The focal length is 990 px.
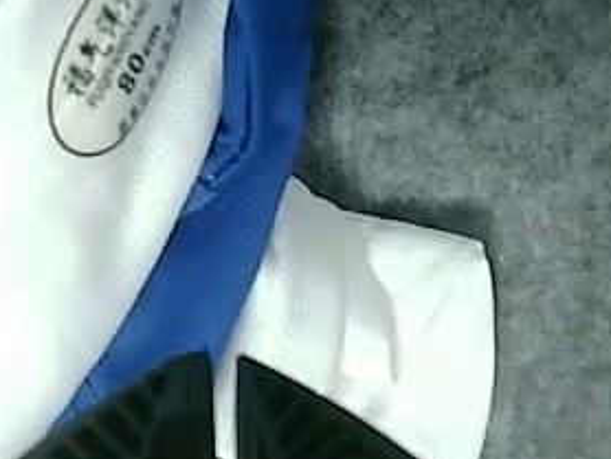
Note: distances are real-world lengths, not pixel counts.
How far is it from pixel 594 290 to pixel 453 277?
0.034 m

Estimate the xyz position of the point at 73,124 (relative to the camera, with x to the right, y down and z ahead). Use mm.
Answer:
(-32, -15, 137)

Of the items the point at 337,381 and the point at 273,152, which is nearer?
the point at 273,152

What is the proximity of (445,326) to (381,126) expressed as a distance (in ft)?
0.143

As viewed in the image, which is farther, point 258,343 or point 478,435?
point 478,435

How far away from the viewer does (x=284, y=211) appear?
0.191m

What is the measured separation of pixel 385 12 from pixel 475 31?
0.019 meters

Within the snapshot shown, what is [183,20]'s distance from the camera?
14.9 cm

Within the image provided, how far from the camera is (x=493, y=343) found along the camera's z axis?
0.218 m

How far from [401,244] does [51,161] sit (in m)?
0.087

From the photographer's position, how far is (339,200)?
21.2 cm

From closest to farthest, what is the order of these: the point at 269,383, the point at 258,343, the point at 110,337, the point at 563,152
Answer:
the point at 269,383, the point at 110,337, the point at 258,343, the point at 563,152

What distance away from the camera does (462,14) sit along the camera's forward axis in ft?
0.660

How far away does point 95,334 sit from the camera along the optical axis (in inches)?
6.17

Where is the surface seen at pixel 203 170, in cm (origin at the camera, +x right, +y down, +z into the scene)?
(-1.6, -0.9, 15.7)

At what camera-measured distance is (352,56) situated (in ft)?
0.669

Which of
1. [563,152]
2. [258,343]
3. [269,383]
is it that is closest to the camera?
[269,383]

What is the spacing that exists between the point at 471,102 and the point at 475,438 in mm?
72

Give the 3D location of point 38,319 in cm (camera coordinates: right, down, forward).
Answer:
(-4.1, 1.4, 15.0)

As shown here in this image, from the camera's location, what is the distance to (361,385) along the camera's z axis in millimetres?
198

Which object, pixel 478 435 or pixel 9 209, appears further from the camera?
pixel 478 435

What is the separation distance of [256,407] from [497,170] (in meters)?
0.106

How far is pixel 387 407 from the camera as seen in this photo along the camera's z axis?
8.26 inches
